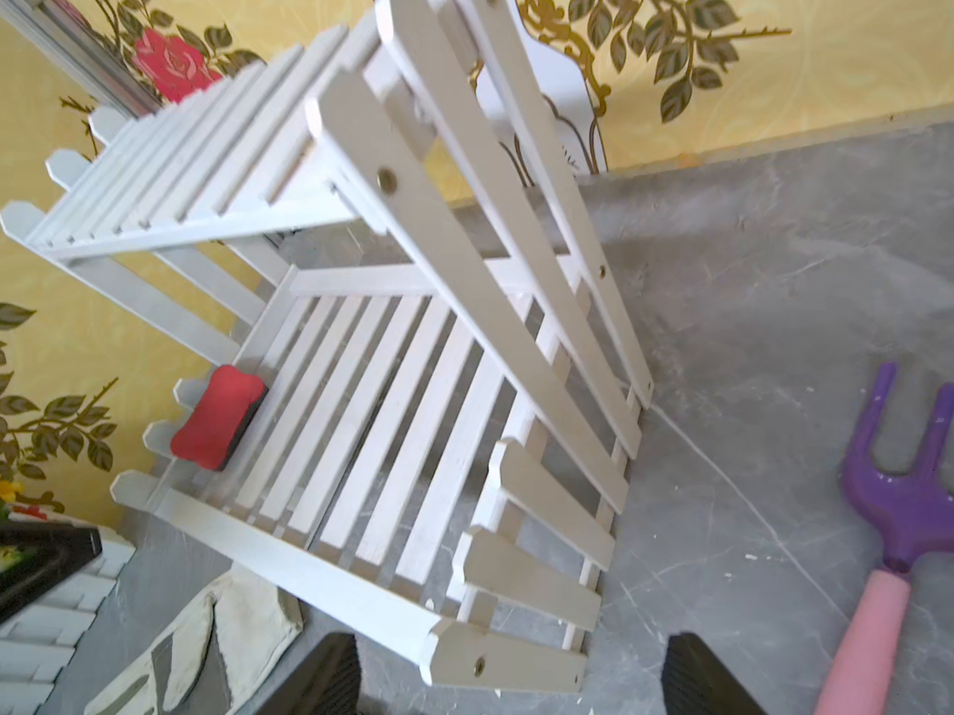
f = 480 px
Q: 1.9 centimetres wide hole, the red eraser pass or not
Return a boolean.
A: False
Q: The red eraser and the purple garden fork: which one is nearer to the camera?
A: The purple garden fork
